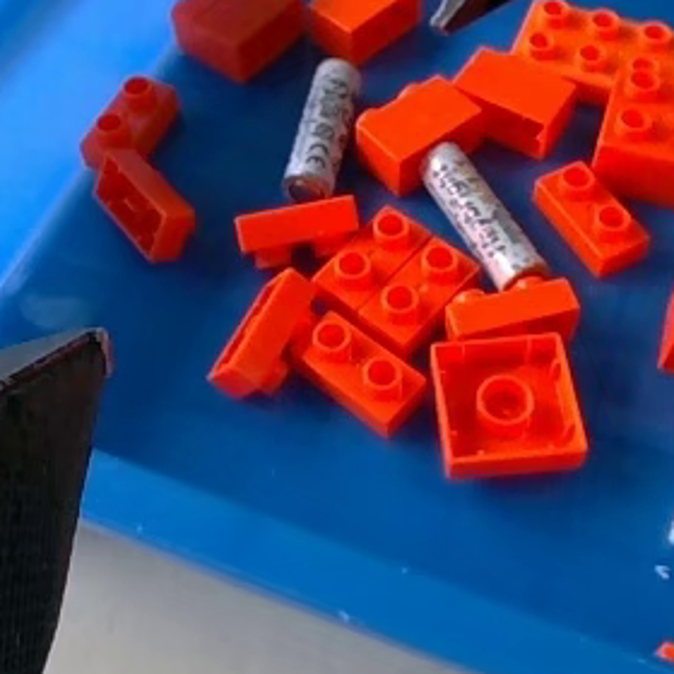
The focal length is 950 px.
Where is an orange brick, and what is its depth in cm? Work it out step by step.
Location: (607, 239)
Edge pixels: (554, 172), (628, 263)
Apparent size = √((628 − 554)² + (263 − 172)²) = 117 px
Physical size ≈ 2.9 cm
Distance = focal length × physical size / apparent size = 950 × 2.9 / 117 = 23.5 cm
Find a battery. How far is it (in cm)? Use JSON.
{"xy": [463, 196], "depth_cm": 23.4}
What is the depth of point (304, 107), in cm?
26.8
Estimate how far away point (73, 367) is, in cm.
9.0
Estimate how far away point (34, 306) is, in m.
0.230
